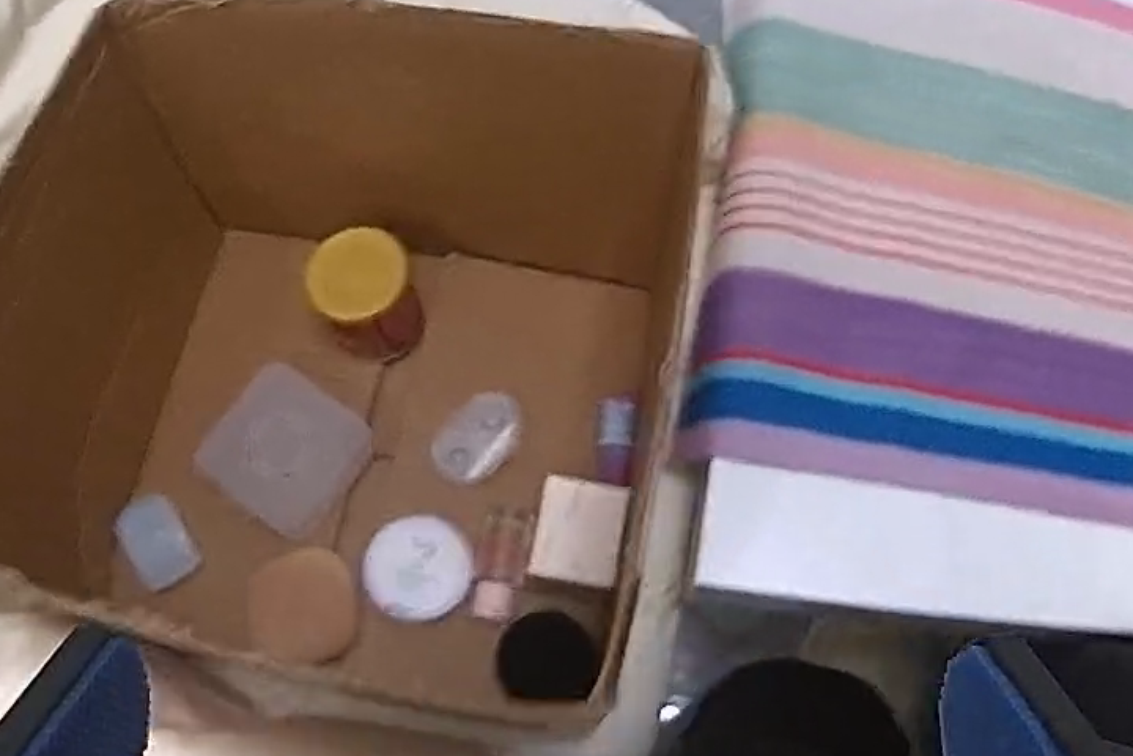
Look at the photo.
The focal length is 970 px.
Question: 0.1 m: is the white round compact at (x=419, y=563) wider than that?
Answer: Nope.

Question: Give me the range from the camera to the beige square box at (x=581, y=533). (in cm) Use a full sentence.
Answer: The range from the camera to the beige square box at (x=581, y=533) is 46.8 cm.

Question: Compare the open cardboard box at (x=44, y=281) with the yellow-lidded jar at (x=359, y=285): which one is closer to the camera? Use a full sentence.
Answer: Of the open cardboard box at (x=44, y=281) and the yellow-lidded jar at (x=359, y=285), the one in front from the camera's view is the open cardboard box.

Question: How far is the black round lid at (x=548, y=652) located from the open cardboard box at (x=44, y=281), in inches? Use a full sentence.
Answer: The segment joining the black round lid at (x=548, y=652) and the open cardboard box at (x=44, y=281) has a length of 12.4 in.

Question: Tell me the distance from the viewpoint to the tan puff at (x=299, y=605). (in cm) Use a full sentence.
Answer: In this image, the depth of the tan puff at (x=299, y=605) is roughly 49.4 cm.

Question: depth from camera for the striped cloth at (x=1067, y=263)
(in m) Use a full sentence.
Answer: Along the camera's viewing axis, the striped cloth at (x=1067, y=263) is 0.531 m out.

